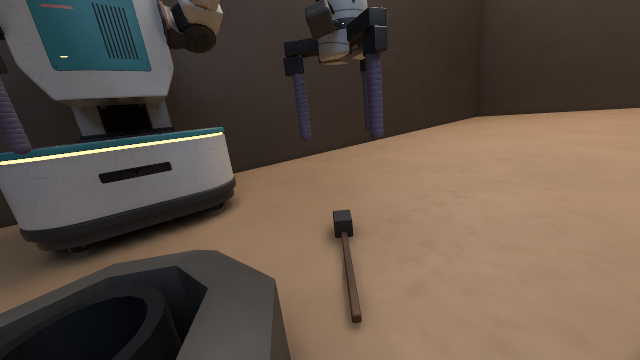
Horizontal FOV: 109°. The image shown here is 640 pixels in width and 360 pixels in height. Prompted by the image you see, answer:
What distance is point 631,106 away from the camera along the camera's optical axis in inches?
81.16

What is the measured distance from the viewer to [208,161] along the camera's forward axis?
65.6cm

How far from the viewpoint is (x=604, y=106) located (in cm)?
218.1

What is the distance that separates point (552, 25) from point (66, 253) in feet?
12.602

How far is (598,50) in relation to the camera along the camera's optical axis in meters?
2.128

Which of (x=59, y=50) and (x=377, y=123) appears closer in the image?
(x=377, y=123)

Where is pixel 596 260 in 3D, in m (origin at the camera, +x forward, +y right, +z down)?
(0.352, 0.421, 0.123)

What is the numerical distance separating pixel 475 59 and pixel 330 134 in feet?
7.866

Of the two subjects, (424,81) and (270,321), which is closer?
(270,321)

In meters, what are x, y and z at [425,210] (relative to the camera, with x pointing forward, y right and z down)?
(0.580, 0.265, 0.077)

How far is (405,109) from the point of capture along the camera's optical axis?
2114mm

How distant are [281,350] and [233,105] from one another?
1238 millimetres

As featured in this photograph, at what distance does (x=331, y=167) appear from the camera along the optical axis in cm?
115.8

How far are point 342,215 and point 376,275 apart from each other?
16.0 centimetres

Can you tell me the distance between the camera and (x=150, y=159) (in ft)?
1.869

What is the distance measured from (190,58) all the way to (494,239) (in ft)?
4.349

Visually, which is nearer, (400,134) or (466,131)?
(466,131)

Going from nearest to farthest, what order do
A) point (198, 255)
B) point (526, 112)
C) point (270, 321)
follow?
point (270, 321), point (198, 255), point (526, 112)

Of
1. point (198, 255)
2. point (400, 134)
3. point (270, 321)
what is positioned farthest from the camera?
point (400, 134)

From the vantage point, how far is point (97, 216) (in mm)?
528

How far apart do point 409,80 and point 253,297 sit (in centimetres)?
230.5

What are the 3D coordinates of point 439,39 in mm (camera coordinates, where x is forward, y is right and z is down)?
(2264, 1171, -1376)

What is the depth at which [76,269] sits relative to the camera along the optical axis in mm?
498
